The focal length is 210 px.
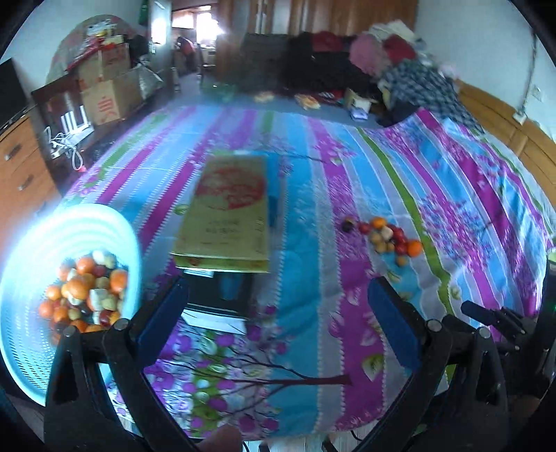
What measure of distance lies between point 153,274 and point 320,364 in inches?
12.13

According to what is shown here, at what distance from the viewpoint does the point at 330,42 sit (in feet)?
3.647

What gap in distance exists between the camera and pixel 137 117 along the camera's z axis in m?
1.309

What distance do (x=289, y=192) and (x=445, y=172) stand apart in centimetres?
69.6

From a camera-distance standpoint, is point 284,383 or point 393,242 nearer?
point 284,383

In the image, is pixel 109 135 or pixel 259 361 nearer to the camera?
pixel 259 361

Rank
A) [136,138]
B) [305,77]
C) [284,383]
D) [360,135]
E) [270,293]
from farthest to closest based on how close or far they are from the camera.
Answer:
1. [305,77]
2. [360,135]
3. [136,138]
4. [270,293]
5. [284,383]

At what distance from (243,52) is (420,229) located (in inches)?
75.45

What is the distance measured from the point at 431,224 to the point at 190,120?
959 mm

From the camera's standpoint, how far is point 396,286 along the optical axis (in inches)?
14.02

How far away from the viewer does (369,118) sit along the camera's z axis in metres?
1.100

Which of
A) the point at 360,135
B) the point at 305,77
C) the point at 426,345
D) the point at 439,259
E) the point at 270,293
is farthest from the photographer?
the point at 305,77

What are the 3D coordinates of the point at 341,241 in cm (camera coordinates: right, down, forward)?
(14.1, 4.0, 43.2)

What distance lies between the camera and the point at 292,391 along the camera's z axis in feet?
0.729

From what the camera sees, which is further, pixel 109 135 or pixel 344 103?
pixel 344 103

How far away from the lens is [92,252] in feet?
0.955

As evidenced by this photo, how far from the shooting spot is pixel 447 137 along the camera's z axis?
0.664 m

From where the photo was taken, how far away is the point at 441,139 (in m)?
0.678

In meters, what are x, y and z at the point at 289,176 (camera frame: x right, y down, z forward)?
(0.040, -0.123, 0.565)

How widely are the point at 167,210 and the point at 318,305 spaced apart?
361mm

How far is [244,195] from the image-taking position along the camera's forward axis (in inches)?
12.44

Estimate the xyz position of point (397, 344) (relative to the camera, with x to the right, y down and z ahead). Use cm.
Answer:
(5.0, 4.9, 6.5)

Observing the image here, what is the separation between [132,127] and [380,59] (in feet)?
5.305
